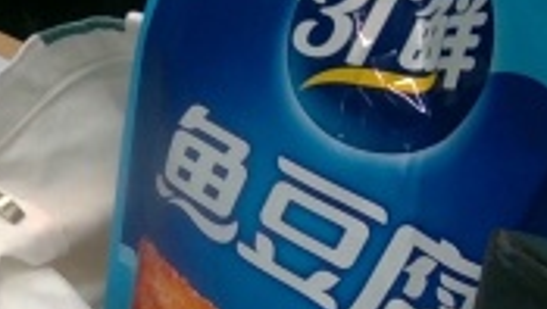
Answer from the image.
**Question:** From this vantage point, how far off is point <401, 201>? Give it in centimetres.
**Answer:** About 19.8 centimetres.

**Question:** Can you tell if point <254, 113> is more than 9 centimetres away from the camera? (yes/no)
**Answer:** Yes.

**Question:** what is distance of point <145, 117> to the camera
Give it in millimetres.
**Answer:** About 251 millimetres.

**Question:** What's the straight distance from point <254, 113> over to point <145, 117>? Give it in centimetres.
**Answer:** About 5.2 centimetres.

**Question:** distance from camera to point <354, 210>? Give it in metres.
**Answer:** About 0.204 metres.

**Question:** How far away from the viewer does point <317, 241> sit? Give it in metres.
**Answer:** About 0.209 metres.

